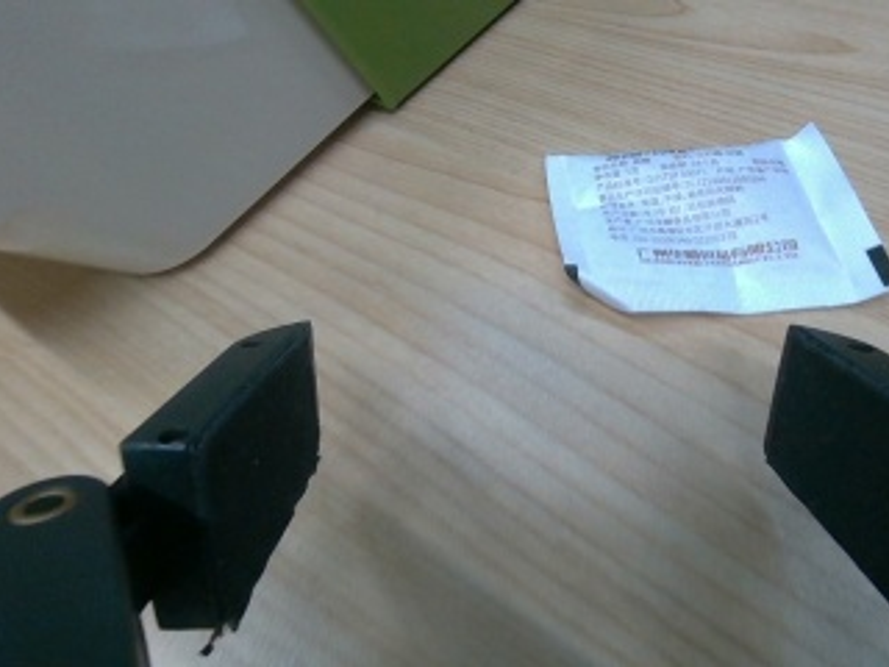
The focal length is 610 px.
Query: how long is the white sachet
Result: 7.1 cm
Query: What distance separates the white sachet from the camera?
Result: 13.9 cm
